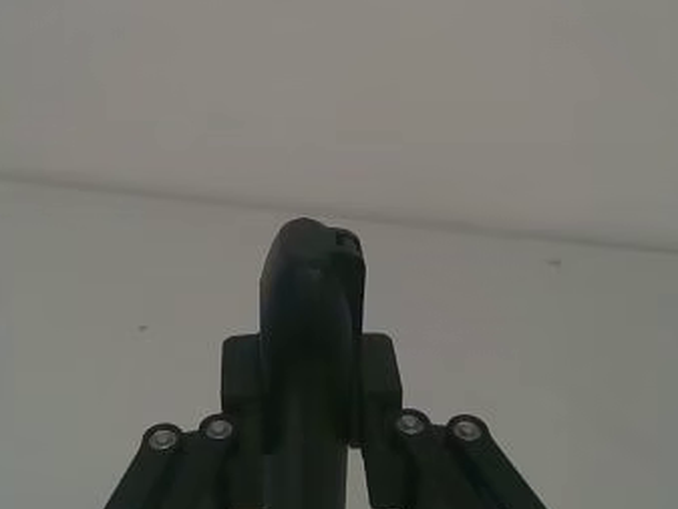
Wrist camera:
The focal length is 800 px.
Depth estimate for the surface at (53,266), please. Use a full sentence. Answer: From where the picture was taken, the surface at (53,266) is about 52.9 centimeters away.
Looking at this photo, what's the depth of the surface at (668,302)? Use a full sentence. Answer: The estimated depth of the surface at (668,302) from the camera is 52.3 centimeters.
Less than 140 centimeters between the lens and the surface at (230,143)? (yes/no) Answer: Yes
